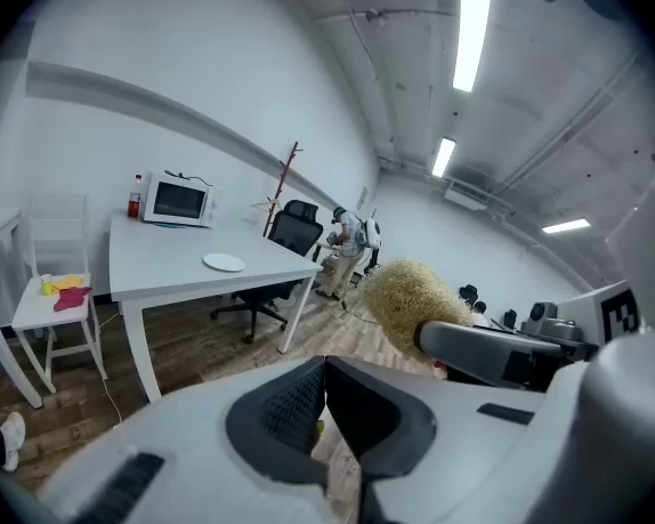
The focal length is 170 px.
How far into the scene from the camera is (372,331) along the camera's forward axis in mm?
2078

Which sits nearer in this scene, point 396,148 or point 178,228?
point 178,228

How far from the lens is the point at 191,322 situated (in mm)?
1062

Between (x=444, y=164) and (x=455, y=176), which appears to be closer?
(x=444, y=164)

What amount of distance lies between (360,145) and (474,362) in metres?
3.538

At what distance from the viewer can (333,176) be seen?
8.417 ft

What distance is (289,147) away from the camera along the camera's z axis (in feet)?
5.336

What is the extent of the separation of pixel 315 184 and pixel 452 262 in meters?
3.729

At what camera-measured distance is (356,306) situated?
8.770ft

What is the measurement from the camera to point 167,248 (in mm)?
491

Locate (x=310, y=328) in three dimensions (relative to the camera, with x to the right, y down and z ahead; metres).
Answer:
(-0.169, 0.679, 1.676)

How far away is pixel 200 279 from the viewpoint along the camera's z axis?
41.9cm

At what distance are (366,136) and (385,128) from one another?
40.3 cm

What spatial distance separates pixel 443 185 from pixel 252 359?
501.4 centimetres

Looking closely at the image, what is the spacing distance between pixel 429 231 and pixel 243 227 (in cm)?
413.6

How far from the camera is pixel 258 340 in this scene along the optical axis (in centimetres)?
122.6

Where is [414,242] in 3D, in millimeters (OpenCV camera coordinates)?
(2204, -509, 4099)

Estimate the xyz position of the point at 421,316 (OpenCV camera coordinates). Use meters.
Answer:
(0.065, 0.037, 0.106)

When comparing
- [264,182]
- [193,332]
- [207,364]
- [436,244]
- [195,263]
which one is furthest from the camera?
[436,244]

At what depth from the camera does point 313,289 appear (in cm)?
267.9

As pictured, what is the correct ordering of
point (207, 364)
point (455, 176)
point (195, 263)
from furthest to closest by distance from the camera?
1. point (455, 176)
2. point (207, 364)
3. point (195, 263)

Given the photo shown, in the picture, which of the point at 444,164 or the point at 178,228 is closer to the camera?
the point at 178,228

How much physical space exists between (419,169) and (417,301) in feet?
15.124
